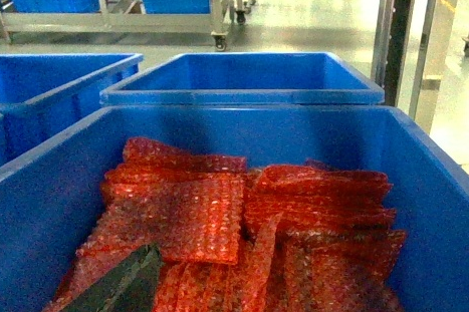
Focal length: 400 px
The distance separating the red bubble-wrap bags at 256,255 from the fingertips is 236mm.
